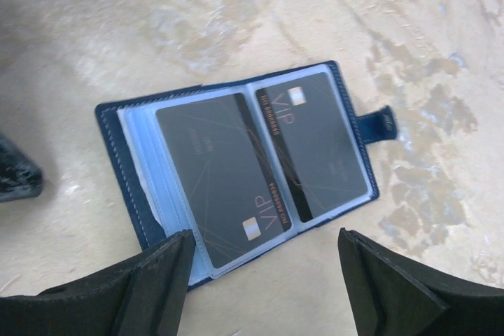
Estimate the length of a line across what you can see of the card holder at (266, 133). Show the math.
Real size: about 16.6 cm
Edge pixels: (126, 202), (391, 112)
Apparent size = sqrt((391 - 126)^2 + (202 - 112)^2) = 280 px
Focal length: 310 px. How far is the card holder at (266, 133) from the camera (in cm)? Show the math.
Depth = focal length * real size / apparent size = 310 * 16.6 / 280 = 18.4 cm
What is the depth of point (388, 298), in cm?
9.2
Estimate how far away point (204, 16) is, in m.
0.186
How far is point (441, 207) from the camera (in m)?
0.245
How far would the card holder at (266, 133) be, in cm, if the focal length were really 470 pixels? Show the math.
Depth = focal length * real size / apparent size = 470 * 16.6 / 280 = 27.9 cm
